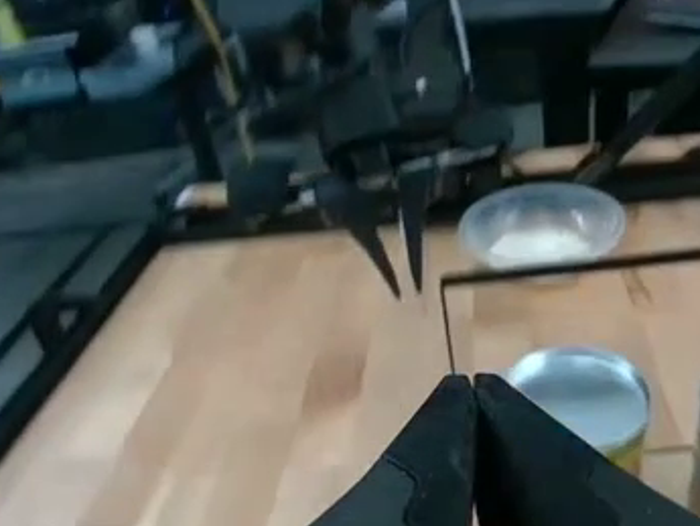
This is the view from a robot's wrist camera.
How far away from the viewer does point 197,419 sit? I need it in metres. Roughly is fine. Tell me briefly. 0.55 m or so.
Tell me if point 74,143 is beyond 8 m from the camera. no
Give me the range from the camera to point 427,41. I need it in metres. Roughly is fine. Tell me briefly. Around 0.65 m.
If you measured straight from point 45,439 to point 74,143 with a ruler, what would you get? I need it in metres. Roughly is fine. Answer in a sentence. I'd say 3.46 m.
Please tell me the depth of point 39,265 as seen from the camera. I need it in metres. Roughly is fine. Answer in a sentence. Point 39,265 sits about 2.96 m away.
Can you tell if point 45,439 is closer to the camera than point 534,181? yes
